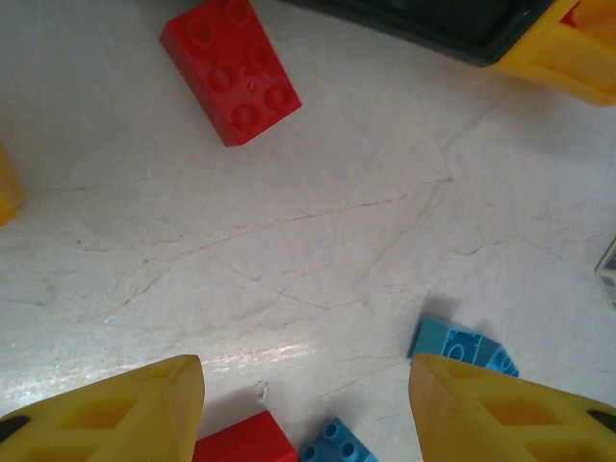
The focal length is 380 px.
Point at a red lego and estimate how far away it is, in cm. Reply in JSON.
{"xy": [217, 43], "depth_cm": 13.3}
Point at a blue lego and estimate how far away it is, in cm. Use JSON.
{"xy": [337, 445], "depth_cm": 19.6}
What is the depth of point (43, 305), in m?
0.138
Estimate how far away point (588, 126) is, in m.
0.284
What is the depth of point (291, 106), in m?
0.150
